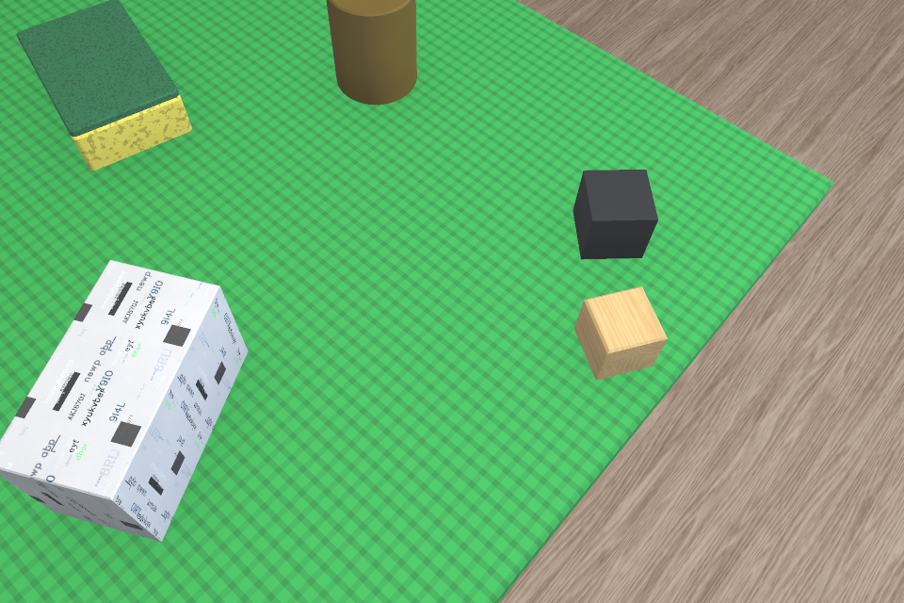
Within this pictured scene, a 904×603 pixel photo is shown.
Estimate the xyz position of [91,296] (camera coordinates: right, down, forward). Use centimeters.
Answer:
(-18.2, -0.3, 37.8)

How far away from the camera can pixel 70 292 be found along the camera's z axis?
18.25 inches

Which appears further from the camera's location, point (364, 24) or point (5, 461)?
point (364, 24)

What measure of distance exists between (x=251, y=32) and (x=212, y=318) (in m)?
0.309

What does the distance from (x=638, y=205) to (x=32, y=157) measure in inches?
16.27

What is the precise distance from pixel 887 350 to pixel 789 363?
0.608ft

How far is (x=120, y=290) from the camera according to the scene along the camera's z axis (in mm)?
380

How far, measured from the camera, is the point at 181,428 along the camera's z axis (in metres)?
0.377

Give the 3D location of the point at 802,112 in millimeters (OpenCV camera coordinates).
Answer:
(773, -416, 1647)

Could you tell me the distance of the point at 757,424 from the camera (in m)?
1.253

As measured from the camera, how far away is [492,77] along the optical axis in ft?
1.888

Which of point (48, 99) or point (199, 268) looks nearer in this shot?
point (199, 268)

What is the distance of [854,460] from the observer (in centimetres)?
122.5

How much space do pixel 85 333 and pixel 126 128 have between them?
0.193 m

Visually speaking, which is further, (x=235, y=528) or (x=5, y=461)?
(x=235, y=528)

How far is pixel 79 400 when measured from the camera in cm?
34.8

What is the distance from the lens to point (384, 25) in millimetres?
498
